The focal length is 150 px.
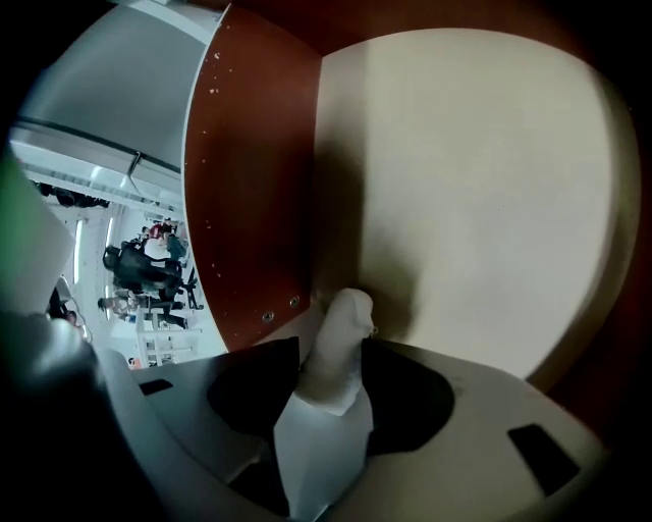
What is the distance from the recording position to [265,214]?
114 mm

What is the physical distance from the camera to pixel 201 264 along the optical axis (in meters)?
0.09

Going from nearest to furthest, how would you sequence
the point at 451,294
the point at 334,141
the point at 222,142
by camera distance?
the point at 222,142, the point at 451,294, the point at 334,141

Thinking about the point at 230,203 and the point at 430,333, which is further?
the point at 430,333

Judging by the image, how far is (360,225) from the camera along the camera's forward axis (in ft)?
0.43

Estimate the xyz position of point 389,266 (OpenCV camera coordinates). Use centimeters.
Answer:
(5.3, 0.4, 12.4)

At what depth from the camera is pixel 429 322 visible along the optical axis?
0.370 feet

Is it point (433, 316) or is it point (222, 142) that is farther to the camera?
point (433, 316)

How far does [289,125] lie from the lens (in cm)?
10.0

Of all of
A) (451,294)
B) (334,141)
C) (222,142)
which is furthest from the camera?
(334,141)

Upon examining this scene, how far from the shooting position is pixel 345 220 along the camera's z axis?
0.14 meters

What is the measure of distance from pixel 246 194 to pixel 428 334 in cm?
18.7

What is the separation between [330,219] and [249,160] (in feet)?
0.28

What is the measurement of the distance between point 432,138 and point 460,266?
97 mm

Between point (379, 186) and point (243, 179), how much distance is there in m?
0.10

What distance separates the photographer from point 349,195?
0.421ft

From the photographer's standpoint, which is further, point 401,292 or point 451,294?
point 401,292

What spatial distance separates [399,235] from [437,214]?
0.105ft

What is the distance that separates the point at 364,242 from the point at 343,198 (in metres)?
0.04

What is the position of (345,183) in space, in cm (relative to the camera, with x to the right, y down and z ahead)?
(1.7, -7.0, 12.7)

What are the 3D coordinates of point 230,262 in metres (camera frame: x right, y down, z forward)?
(-0.072, 0.001, 0.103)

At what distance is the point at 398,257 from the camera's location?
0.12 m

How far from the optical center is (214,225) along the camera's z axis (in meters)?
0.09
